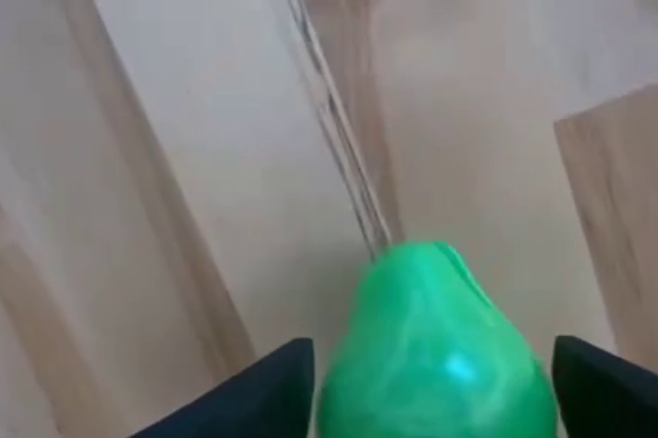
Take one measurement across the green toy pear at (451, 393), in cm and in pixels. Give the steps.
Actual size ≈ 4.6 cm
Edges: (315, 393), (553, 393)
Size in pixels = 553 - 315 = 238 px
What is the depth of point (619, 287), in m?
0.123
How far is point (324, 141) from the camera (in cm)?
11.8
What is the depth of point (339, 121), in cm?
11.7
